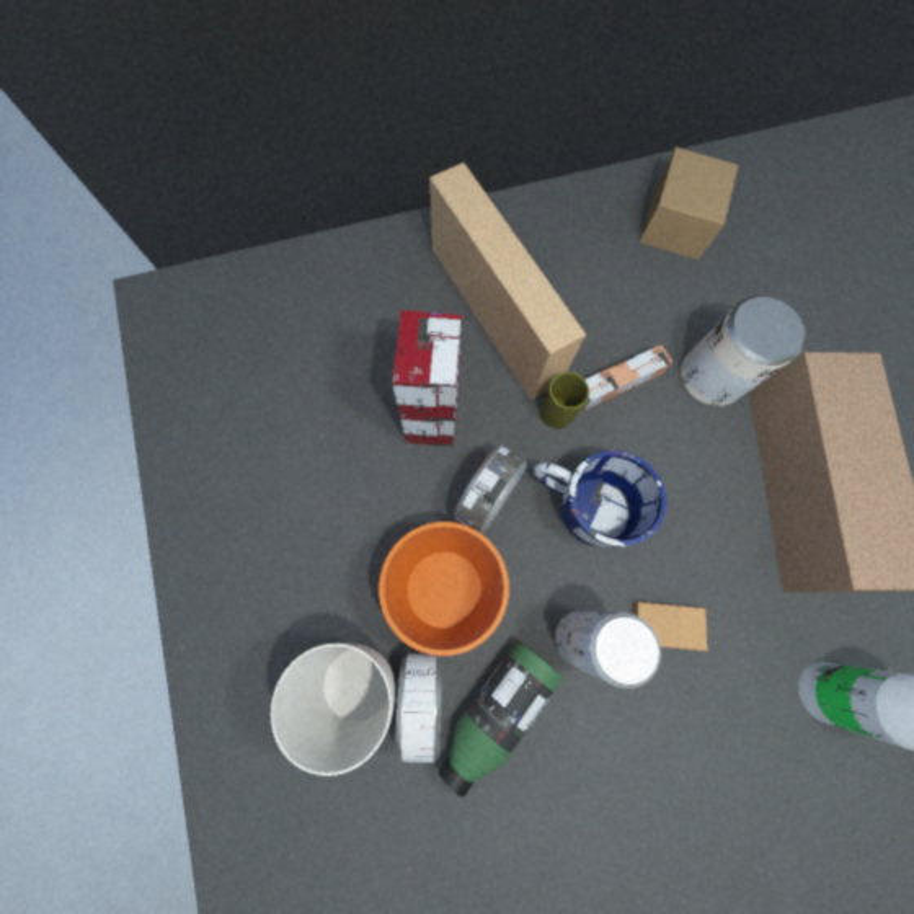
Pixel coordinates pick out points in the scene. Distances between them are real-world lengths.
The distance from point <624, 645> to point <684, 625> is 153 mm.
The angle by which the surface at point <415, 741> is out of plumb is 61°.
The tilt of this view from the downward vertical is 16°.
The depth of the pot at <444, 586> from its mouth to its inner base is 78 mm.
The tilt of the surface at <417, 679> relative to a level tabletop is 37°.
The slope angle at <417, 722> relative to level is 7°.
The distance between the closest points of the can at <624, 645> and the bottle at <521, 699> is 15 mm.
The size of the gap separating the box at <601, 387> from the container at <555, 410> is 10 mm.
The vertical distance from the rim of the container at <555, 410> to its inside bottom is 61 mm.
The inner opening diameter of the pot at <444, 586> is 103 mm.
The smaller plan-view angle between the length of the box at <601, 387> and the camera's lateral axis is 26°.
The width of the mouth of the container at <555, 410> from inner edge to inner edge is 36 mm.
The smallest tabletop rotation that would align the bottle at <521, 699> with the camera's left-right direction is 51°.
